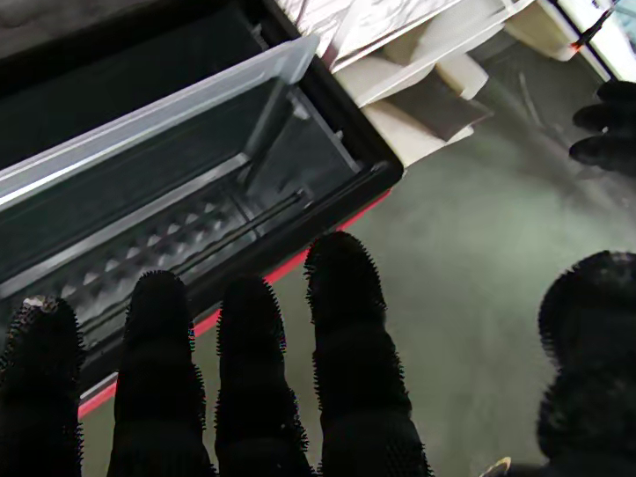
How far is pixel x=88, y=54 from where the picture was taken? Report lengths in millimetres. Roughly 262 mm from the viewpoint.
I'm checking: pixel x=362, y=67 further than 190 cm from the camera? Nope.
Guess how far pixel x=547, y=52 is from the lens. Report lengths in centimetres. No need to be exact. Maybe 133 cm.
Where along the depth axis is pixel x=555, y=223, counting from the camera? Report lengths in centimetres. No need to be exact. I'd say 102 cm.
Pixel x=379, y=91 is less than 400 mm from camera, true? Nope.
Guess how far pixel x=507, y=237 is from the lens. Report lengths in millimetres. Somewhere near 946 mm.
